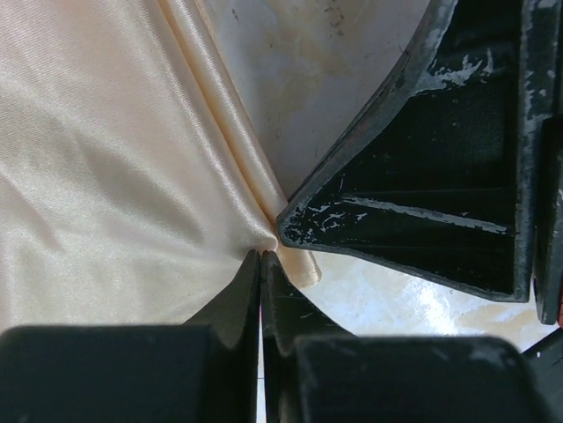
### Which is closer to the camera if you compare the spot at (x=111, y=330) and the spot at (x=190, y=162)?
The spot at (x=111, y=330).

### How far off is the spot at (x=105, y=245) from the spot at (x=43, y=219), in m?
0.023 m.

### depth of the spot at (x=223, y=76)
Measure in m.
0.128 m.

